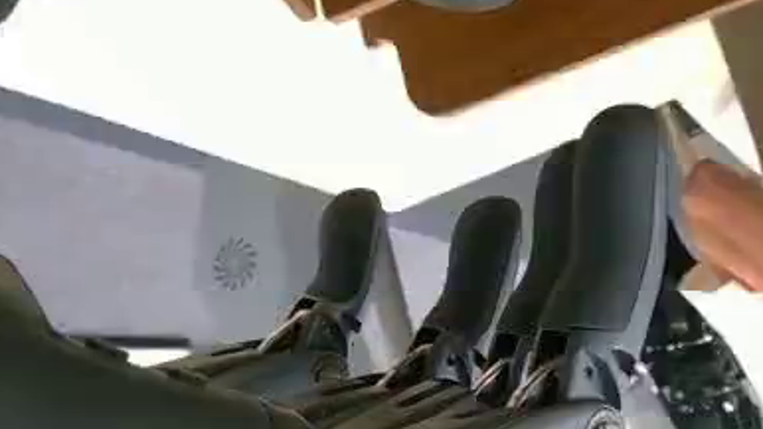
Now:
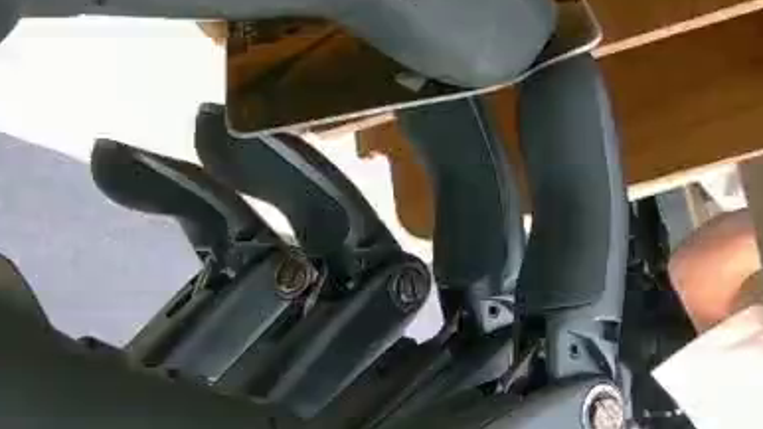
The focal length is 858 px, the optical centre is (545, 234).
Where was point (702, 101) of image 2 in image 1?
out of view
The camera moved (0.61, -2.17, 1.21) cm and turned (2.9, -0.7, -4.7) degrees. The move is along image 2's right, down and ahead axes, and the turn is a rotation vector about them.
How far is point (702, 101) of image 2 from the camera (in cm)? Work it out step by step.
Same point in image 1: out of view, so can't triangulate
Estimated depth ≈ 18.1 cm
